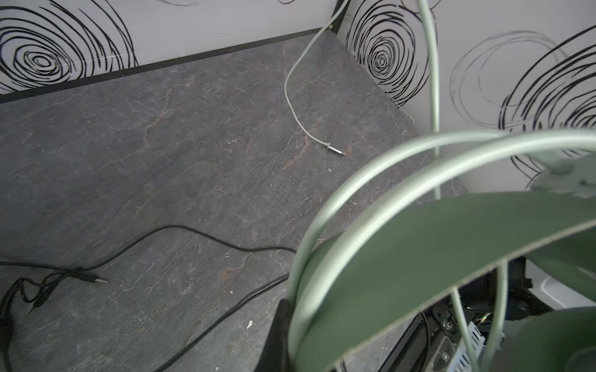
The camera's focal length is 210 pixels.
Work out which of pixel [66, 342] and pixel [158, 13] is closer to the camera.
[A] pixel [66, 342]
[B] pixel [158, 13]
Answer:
[A] pixel [66, 342]
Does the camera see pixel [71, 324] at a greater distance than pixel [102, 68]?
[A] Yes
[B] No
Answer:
[B] No
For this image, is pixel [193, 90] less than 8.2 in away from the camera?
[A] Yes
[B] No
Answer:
[B] No
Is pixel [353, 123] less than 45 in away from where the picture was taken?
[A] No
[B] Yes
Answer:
[B] Yes
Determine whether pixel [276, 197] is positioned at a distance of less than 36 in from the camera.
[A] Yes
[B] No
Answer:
[A] Yes
